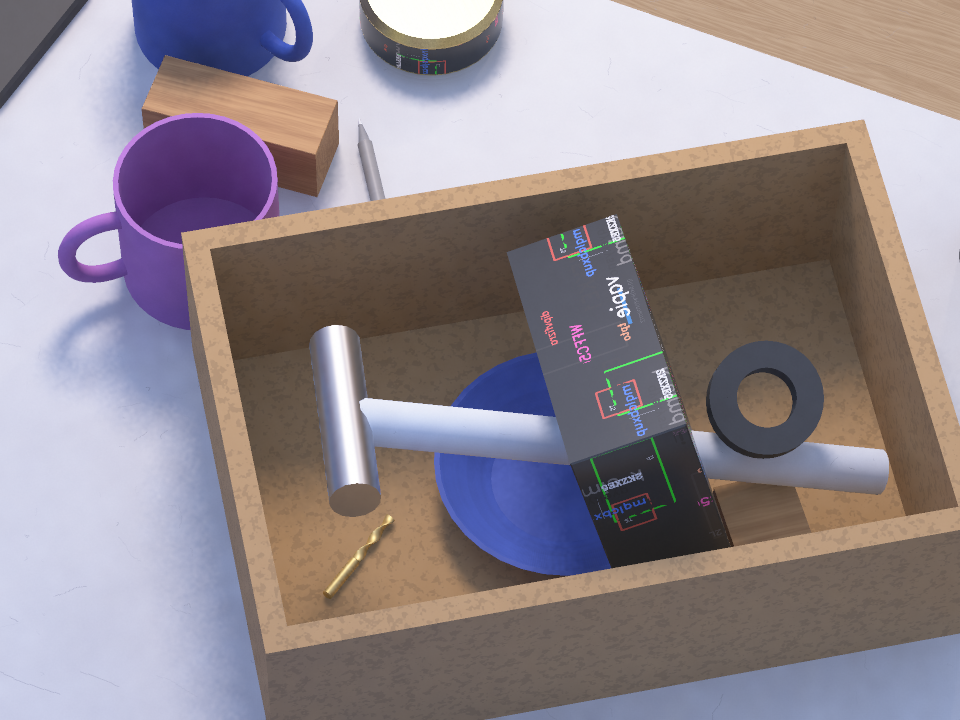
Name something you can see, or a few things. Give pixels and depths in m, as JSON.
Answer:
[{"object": "mug", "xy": [173, 199], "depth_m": 2.331}]

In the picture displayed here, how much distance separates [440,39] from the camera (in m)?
2.36

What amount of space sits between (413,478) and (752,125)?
311mm

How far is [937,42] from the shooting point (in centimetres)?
331.0

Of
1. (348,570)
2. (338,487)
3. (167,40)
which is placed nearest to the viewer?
(338,487)

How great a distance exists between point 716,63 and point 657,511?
0.39 m

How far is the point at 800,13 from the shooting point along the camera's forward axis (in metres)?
3.32

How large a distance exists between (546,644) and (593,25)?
460mm

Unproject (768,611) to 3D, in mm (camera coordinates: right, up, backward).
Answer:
(151, -132, -2128)

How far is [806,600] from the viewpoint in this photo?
83.70 inches

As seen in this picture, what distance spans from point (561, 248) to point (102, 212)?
1.011 feet

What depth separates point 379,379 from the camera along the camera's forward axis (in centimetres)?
227.5

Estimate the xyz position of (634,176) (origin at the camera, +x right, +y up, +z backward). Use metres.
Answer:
(0.084, 0.100, -2.207)

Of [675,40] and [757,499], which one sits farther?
[675,40]

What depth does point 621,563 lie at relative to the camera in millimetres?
2127

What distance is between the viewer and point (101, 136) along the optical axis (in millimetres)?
2363

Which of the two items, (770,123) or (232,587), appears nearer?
(232,587)

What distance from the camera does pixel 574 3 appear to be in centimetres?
241.7
